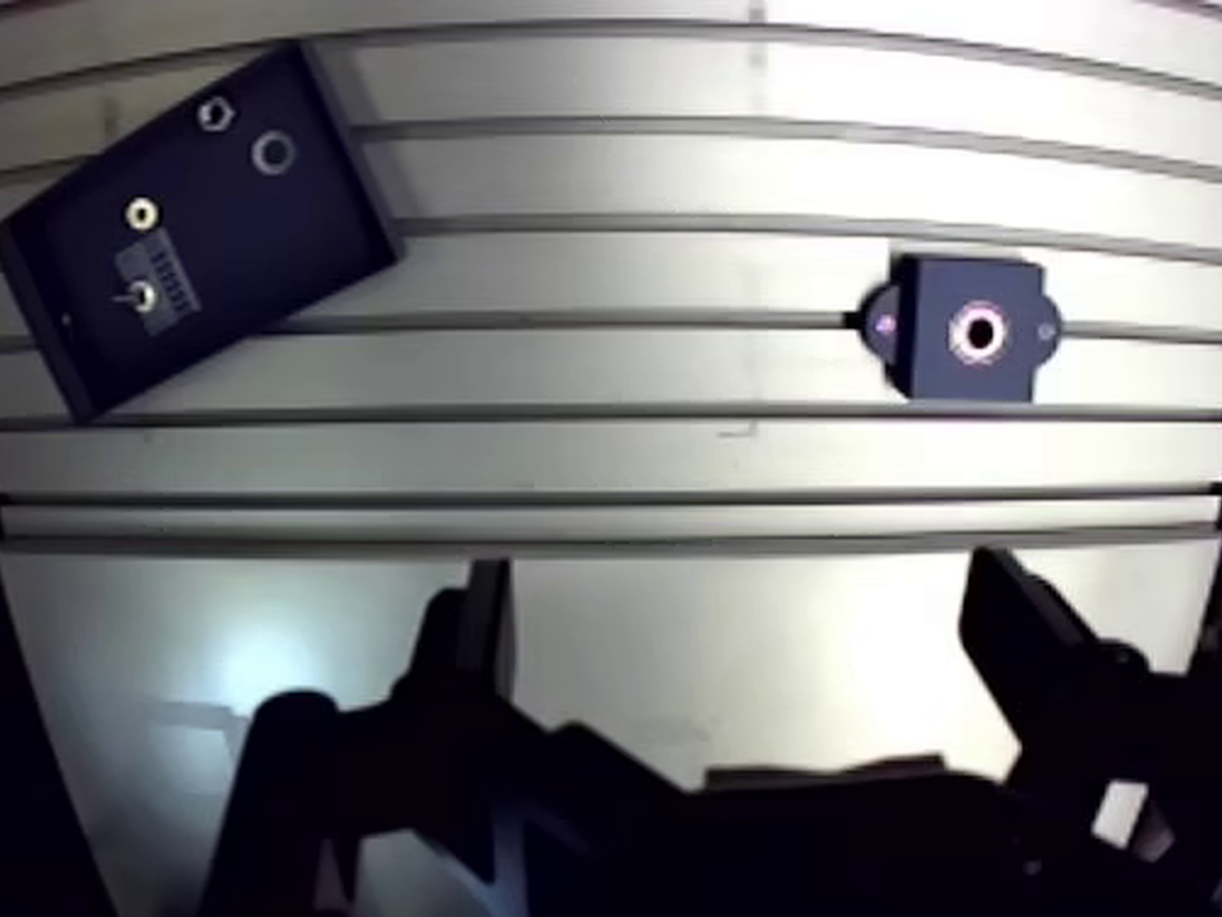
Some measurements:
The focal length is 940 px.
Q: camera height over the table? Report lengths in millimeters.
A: 477 mm
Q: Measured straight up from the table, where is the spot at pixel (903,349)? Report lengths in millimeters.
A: 15 mm
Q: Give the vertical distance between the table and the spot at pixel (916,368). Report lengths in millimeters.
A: 24 mm
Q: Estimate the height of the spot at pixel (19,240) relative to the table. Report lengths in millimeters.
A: 28 mm
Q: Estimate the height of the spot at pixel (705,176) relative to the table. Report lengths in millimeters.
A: 0 mm
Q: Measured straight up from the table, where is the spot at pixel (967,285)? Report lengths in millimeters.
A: 24 mm
